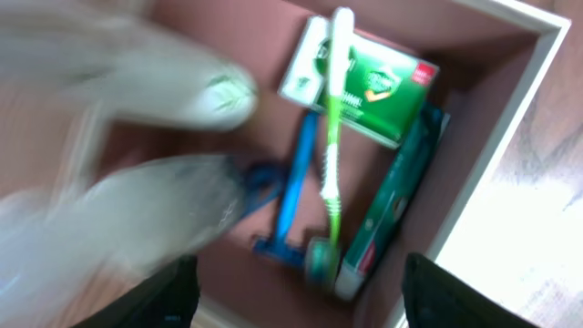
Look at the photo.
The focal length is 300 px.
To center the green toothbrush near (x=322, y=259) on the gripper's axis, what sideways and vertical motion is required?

0.9 in right, 3.5 in down

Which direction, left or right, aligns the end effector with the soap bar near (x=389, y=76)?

right

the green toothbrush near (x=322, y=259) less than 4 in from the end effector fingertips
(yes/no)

no

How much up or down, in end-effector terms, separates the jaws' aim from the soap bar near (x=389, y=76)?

1.6 in up

